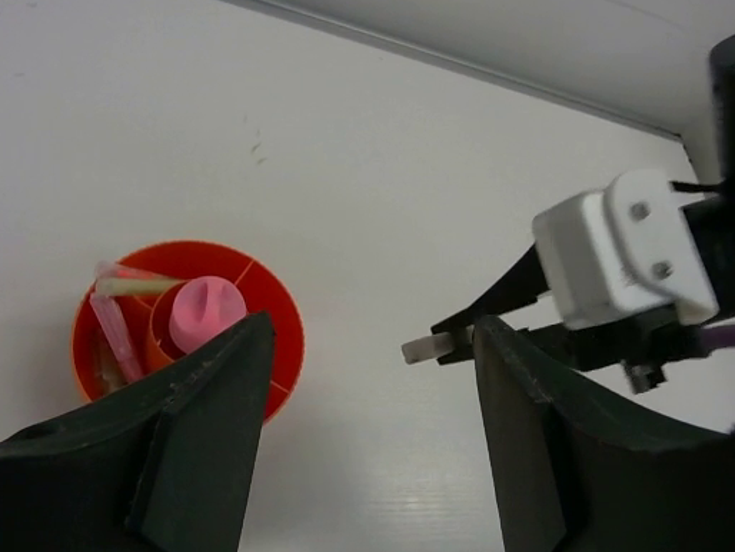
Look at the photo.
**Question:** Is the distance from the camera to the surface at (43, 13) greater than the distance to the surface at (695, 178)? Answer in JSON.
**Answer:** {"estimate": false}

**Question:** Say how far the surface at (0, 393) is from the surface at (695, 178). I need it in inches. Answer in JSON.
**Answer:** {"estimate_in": 39.5}

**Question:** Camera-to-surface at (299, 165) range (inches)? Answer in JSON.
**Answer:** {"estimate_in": 23.6}

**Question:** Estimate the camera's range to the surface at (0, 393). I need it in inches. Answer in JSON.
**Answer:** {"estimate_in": 16.0}

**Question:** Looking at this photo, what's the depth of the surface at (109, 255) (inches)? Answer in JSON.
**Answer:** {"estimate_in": 18.9}

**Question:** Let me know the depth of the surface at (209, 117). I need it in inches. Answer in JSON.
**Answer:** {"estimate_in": 23.0}

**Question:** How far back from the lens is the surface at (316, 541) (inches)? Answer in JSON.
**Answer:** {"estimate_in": 17.2}

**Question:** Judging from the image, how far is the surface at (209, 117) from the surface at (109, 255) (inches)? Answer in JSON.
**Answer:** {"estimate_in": 7.4}

